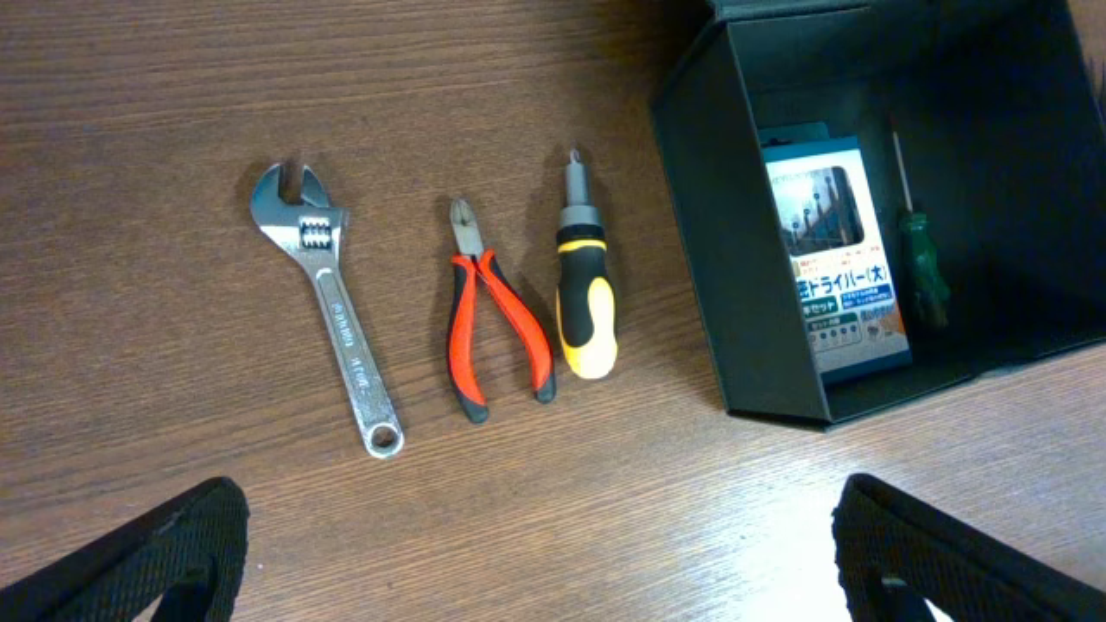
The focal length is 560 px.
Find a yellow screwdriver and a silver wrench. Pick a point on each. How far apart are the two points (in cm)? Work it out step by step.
Yellow screwdriver: at (584, 294), depth ≈ 27.2 cm
Silver wrench: at (305, 225), depth ≈ 26.5 cm
Gap in the image plane ≈ 13.7 cm
Depth gap = 27.2 - 26.5 = 0.7 cm
Straight-line distance = √(gap in the image plane² + depth gap²) = √(13.7² + 0.7²) = 13.7 cm
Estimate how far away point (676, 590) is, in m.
0.296
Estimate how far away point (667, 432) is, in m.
0.303
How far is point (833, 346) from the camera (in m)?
0.302
